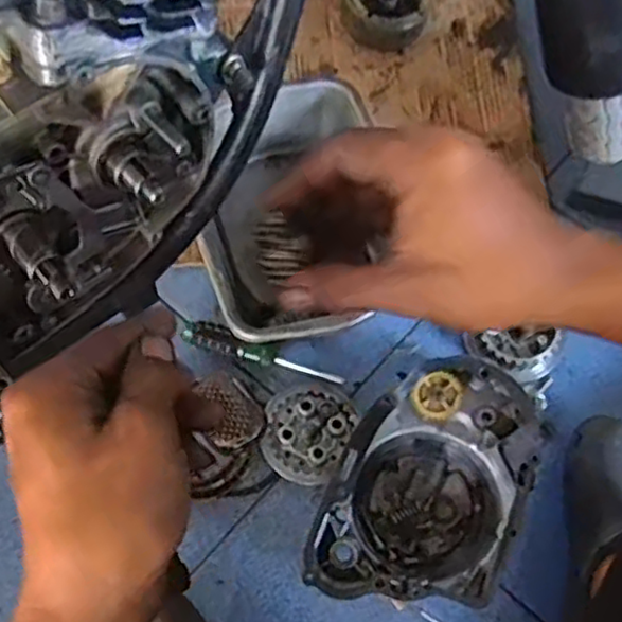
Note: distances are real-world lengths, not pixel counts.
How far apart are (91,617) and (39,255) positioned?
0.258 meters

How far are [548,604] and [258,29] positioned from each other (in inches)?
23.15

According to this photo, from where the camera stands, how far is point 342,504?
2.233 feet

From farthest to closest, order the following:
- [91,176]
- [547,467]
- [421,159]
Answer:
1. [547,467]
2. [91,176]
3. [421,159]

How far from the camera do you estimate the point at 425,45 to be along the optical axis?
97.4 cm

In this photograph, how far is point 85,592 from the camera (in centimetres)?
20.9

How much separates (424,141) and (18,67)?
0.232m

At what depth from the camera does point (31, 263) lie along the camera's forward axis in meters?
0.411

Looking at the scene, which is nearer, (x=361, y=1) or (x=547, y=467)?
(x=547, y=467)

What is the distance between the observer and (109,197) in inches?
18.81

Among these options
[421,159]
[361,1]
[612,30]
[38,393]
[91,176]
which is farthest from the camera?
[361,1]

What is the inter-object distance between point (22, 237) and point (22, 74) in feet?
0.294

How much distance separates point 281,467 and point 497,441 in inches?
8.63

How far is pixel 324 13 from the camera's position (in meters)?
0.981

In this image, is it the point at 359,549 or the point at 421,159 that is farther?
the point at 359,549

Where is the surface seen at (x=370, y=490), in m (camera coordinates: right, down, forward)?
(0.061, 0.187, 0.726)

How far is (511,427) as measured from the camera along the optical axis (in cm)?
68.6

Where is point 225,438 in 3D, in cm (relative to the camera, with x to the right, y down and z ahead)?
(-5.3, 7.9, 43.0)

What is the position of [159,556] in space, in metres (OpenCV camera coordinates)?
(-0.050, 0.081, 0.223)

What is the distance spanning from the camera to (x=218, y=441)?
1.412 feet

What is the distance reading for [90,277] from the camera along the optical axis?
1.568ft

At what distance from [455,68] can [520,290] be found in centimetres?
73.3

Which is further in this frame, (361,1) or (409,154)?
(361,1)
